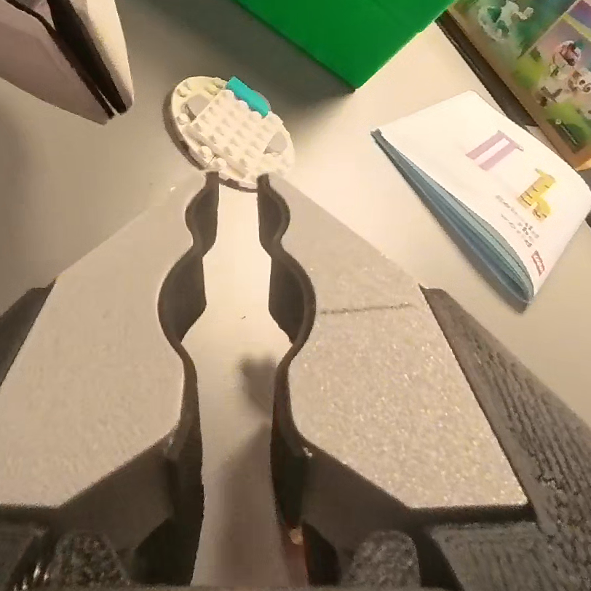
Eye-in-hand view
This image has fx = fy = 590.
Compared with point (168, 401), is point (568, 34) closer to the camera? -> No
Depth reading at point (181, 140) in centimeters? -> 23.5
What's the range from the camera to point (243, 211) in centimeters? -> 23.9
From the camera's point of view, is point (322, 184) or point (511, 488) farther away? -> point (322, 184)
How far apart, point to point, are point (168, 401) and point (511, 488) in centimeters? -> 4.2
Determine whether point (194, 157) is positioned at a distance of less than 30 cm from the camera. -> Yes
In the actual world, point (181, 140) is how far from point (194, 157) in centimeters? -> 0.9
